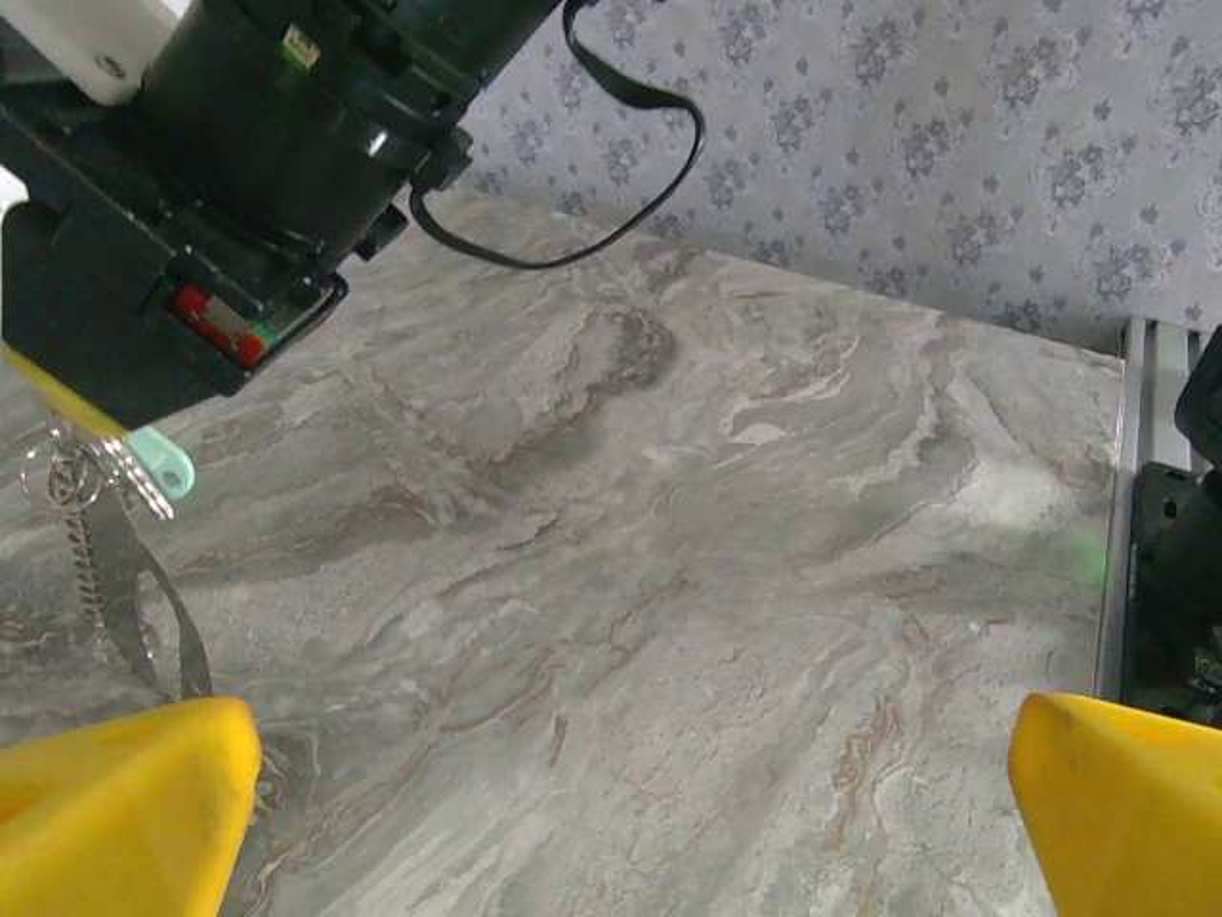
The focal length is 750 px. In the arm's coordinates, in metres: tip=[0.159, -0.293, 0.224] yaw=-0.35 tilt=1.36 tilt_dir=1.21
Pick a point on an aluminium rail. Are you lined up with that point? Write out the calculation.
Aluminium rail: at (1121, 514)
Going straight down, the gripper lands: below the picture
Offset right in the picture: about 0.289 m
Offset up in the picture: about 0.267 m
Picture right, in the arm's axes = (cos(yaw), sin(yaw)) = (cos(-0.35), sin(-0.35)) = (0.939, -0.343)
Picture up, in the arm's axes = (-sin(yaw), cos(yaw)) = (0.343, 0.939)
Move = offset right * picture right + offset up * picture up = 0.289 * (0.939, -0.343) + 0.267 * (0.343, 0.939) = (0.363, 0.152) m
Target = tip + move = (0.159, -0.293) + (0.363, 0.152) = (0.522, -0.141) m
Length of the move = sqrt(0.363^2 + 0.152^2) = 0.394 m
Lined up (within 0.02 m)? 0.394 >= 0.02, so no
